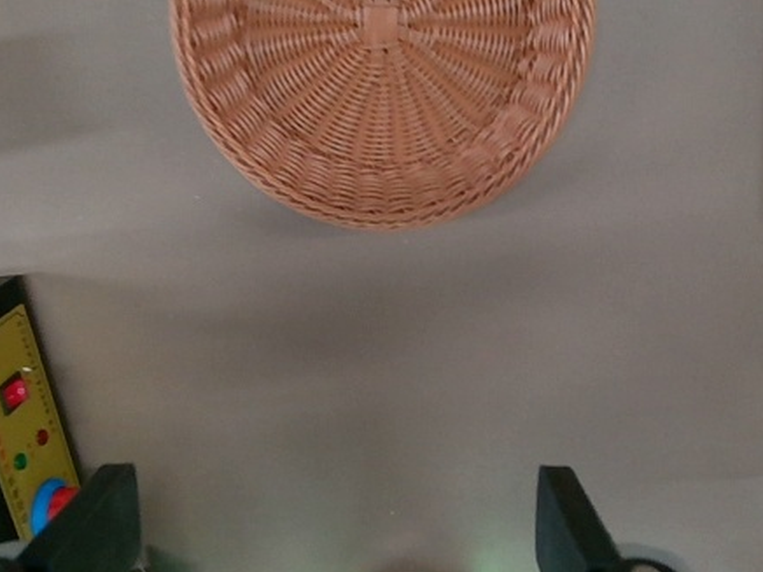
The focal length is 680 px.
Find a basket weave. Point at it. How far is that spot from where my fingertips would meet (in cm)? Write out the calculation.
Where the fingertips would meet: at (342, 476), depth ≈ 16.3 cm
Basket weave: at (382, 0), depth ≈ 50.3 cm
Forward = object depth - fingertip depth = 50.3 - 16.3 = 34.0 cm
Right of the fingertips ≈ 0.4 cm
Down from the fingertips ≈ -24.4 cm
Distance = sqrt(forward^2 + right^2 + down^2) = sqrt(34.0^2 + 0.4^2 + (-24.4)^2) = 41.9 cm
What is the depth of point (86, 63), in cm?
53.5
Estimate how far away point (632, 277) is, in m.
0.578
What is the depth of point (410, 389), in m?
0.620
